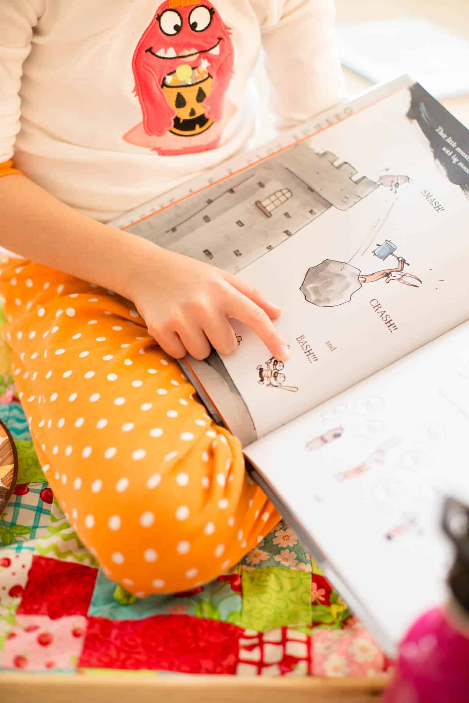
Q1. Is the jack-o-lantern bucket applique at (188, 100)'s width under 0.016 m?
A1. No

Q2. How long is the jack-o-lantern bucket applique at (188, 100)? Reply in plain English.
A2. Tip to tip, the jack-o-lantern bucket applique at (188, 100) measures about 0.065 m.

